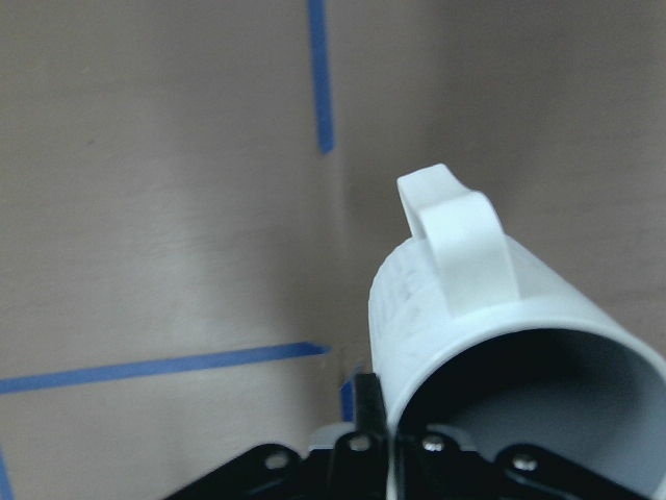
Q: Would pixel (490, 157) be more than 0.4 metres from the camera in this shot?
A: Nope.
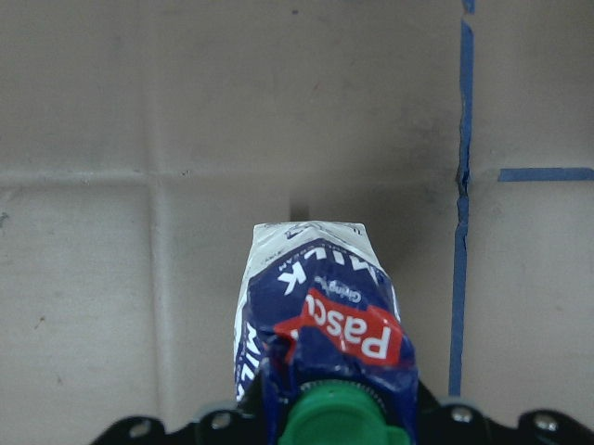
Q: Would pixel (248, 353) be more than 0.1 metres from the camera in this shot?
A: Yep.
